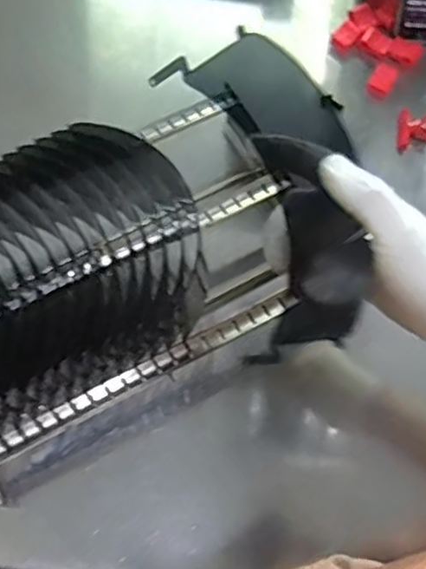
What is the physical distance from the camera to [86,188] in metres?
0.56

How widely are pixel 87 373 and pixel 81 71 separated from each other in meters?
0.32

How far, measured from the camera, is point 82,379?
46.4cm

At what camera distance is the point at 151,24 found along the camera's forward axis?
0.64 m

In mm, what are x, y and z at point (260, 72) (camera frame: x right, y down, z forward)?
(44, -195, 625)

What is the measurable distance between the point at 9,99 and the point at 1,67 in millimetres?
29

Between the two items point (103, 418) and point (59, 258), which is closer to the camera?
point (103, 418)

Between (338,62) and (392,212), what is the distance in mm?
342

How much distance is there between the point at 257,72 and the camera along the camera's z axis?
24.71 inches

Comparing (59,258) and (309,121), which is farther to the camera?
(309,121)

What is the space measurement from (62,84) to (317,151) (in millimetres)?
343

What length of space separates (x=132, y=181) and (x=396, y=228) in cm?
27.2

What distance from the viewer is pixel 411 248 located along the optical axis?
348 mm

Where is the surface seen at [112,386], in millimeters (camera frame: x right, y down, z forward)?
(-68, 70, 468)

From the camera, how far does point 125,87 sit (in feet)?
2.16

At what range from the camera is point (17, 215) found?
0.56 m

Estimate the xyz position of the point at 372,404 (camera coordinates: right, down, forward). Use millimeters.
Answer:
(151, 113, 629)

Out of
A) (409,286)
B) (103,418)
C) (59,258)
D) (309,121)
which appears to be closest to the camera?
(409,286)

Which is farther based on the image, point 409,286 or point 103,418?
point 103,418

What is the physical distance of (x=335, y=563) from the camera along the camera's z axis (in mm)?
453

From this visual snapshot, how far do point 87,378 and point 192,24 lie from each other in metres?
0.37

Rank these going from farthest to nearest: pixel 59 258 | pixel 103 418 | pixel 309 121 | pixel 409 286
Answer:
pixel 309 121 → pixel 59 258 → pixel 103 418 → pixel 409 286

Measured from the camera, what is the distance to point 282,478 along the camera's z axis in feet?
3.22
